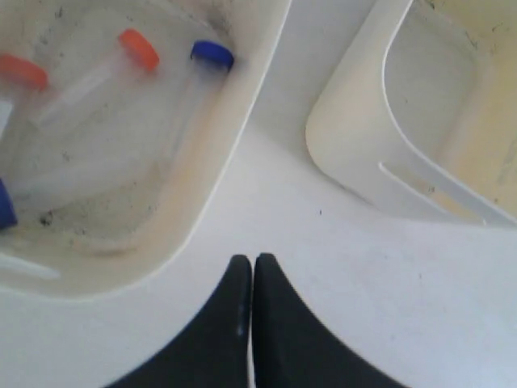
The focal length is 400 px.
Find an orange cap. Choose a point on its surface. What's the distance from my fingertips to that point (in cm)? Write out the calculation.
Where the fingertips would meet: pixel (255, 282), depth ≈ 12.0 cm
Orange cap: pixel (132, 40), depth ≈ 32.7 cm
Forward = object depth - fingertip depth = 32.7 - 12.0 = 20.7 cm
Right of the fingertips ≈ -10.2 cm
Down from the fingertips ≈ -14.3 cm
Total distance = sqrt(forward^2 + right^2 + down^2) = sqrt(20.7^2 + (-10.2)^2 + (-14.3)^2) = 27.1 cm
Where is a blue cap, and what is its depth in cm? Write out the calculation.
Position in the image: (207, 50)
Edges: (193, 46), (234, 60)
Apparent size = sqrt((234 - 193)^2 + (60 - 46)^2) = 43 px
Real size ≈ 3.5 cm
Distance from the camera = focal length * real size / apparent size = 400 * 3.5 / 43 = 32.6 cm
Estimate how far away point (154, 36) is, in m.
0.334
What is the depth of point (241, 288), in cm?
9.4
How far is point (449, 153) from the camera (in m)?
0.389
